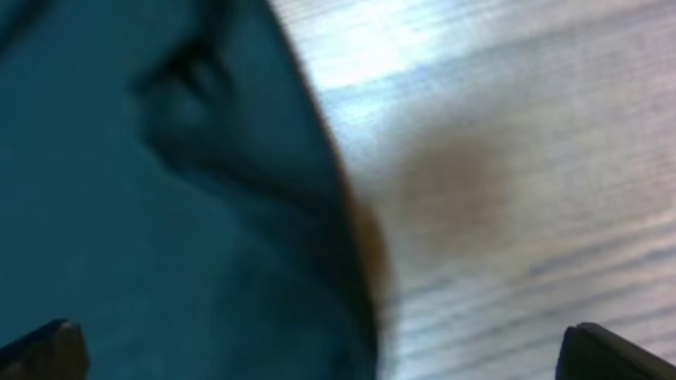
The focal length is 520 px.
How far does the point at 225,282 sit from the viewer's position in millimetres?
231

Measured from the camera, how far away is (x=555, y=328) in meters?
0.218

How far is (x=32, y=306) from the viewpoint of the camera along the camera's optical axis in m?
0.253

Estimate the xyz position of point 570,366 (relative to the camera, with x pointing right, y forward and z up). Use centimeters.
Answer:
(4.1, 9.5, -3.1)

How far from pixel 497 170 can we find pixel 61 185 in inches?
7.87

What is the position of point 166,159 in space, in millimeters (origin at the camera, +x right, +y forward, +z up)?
(-77, 229, 14)

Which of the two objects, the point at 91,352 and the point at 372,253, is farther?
the point at 91,352

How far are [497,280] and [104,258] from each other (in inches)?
7.04

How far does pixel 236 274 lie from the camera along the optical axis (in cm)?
23.0

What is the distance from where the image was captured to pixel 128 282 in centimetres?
24.2

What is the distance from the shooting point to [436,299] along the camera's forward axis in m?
0.223

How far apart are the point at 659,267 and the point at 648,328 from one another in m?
0.025

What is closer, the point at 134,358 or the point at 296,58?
the point at 296,58

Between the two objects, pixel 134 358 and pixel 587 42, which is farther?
pixel 134 358

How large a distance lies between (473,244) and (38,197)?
0.669 feet

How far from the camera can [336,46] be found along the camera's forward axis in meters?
0.213

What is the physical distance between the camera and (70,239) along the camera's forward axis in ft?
0.806

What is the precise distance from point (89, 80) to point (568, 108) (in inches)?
8.18

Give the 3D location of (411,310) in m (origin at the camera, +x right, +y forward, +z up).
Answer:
(0.031, 0.226, -0.052)

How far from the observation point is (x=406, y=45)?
209 millimetres
